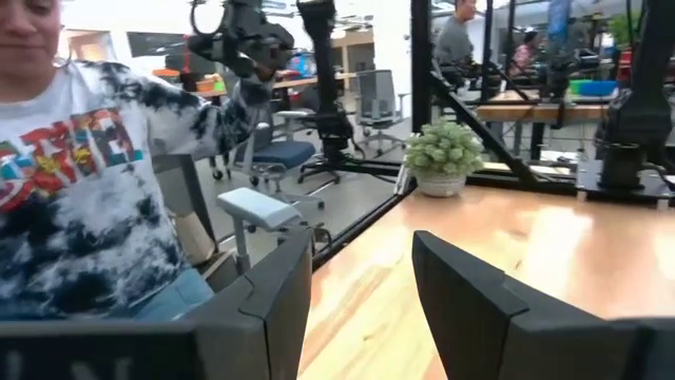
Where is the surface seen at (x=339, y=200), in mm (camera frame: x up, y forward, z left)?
(-91, 2652, -46)

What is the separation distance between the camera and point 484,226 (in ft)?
1.64

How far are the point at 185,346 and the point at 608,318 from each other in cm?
41.6

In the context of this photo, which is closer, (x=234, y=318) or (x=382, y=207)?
(x=234, y=318)

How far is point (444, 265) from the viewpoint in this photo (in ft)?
0.27

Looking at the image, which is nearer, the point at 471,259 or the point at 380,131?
the point at 471,259

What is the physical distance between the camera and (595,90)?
2069 mm

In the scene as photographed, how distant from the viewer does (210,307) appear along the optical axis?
0.06 meters

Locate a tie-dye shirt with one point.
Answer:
(73, 181)

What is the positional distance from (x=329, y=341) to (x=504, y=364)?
0.27m

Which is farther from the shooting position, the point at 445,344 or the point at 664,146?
the point at 664,146

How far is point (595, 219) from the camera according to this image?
0.49 metres

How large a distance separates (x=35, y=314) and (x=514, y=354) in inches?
22.83

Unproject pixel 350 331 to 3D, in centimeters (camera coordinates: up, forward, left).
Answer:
(-13.2, 31.4, -1.6)

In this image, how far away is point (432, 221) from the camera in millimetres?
528

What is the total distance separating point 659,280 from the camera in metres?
0.36

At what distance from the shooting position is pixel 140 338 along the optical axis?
3.3 centimetres
